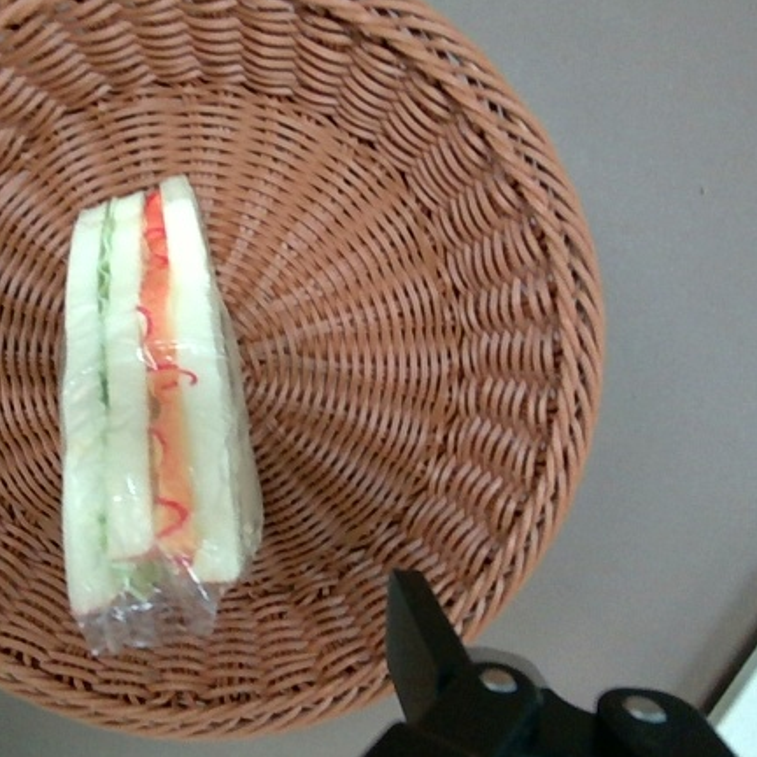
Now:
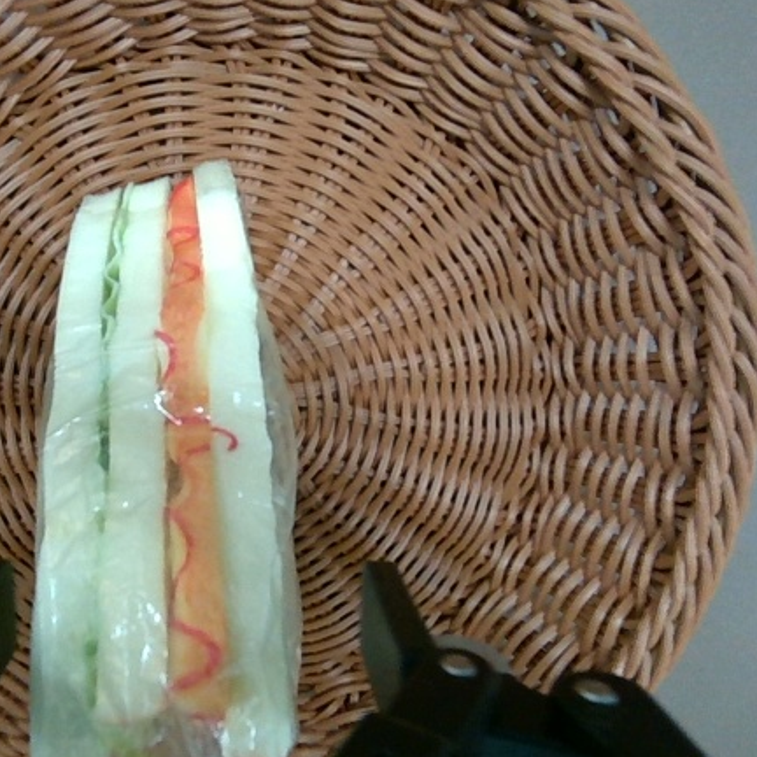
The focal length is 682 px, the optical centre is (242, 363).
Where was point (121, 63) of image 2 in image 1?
[101, 104]
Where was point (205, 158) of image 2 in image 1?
[170, 174]
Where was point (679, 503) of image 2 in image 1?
[549, 411]
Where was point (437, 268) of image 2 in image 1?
[358, 244]
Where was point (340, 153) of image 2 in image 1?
[275, 160]
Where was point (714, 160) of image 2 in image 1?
[547, 149]
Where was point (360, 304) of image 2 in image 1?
[299, 276]
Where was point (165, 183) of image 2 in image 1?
[140, 195]
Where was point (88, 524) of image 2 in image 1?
[95, 439]
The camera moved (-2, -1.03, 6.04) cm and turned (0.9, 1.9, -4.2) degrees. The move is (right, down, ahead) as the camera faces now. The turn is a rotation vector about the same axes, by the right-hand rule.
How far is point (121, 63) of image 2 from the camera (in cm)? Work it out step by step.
Match in image 1: (101, 104)
Lens distortion: small
With the camera's turn undone = (101, 104) rotated by (-0.9, -1.9, 4.2) degrees = (97, 104)
Disparity in y = 104 − 63 = 41 px
Pixels from centre = 104 − 363 = -259 px
Depth = (focal length × move down − pixels from centre × move ahead) ÷ disparity = (682 × (-1.03) − (-259) × 6.04) ÷ 41 = (-702.46 − (-1564.36)) ÷ 41 = 861.9 ÷ 41 = 21.0 cm
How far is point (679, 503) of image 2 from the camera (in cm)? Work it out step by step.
Match in image 1: (549, 411)
Lens distortion: small
With the camera's turn undone = (549, 411) rotated by (-0.9, -1.9, 4.2) degrees = (518, 442)
Disparity in x = 518 − 679 = -161 px
Pixels from centre = 518 − 242 = 276 px
Depth = (focal length × move right − pixels from centre × move ahead) ÷ disparity = (682 × (-2) − 276 × 6.04) ÷ (-161) = (-1364 − 1667.04) ÷ (-161) = -3031.04 ÷ (-161) = 18.8 cm
